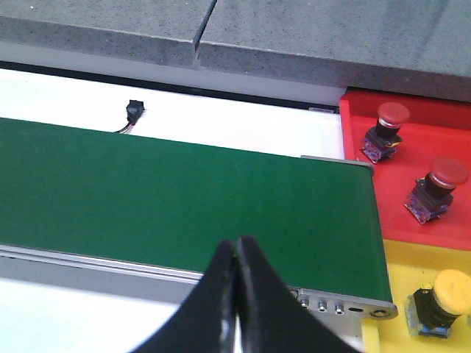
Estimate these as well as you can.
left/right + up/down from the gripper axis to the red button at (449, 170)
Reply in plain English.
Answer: To center the red button at (449, 170) on the tool axis, the gripper moves 220 millimeters right and 66 millimeters down.
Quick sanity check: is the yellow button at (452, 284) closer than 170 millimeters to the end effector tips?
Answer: nope
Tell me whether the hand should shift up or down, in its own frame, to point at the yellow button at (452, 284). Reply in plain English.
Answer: Go down.
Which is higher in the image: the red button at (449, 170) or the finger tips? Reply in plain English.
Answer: The red button at (449, 170) is higher in the image.
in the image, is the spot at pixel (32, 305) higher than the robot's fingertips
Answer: Nope.
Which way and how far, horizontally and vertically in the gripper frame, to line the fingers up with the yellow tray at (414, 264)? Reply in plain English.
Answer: Move the gripper 188 millimeters right and 161 millimeters down.
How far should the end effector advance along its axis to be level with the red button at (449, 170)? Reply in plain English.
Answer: Around 259 millimeters forward.
